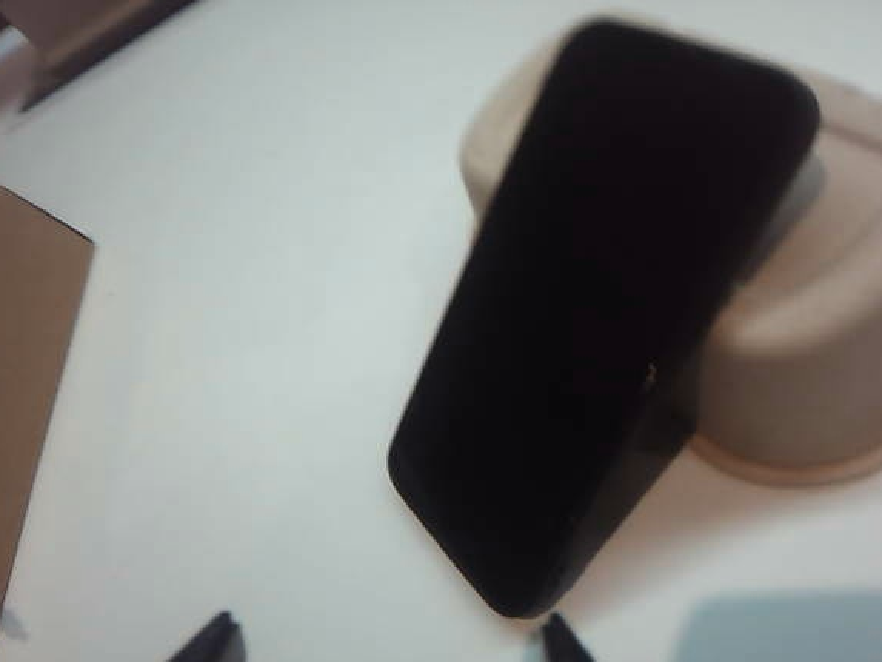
Farther one, the brown cardboard box at (x=23, y=260) or the off-white rounded pulp stand at (x=821, y=362)?
The brown cardboard box.
What's the range from the camera to the black phone at (x=662, y=145)? Round it.
17 cm.
How long is the black phone at (x=662, y=145) physically? Round it.
15 cm.
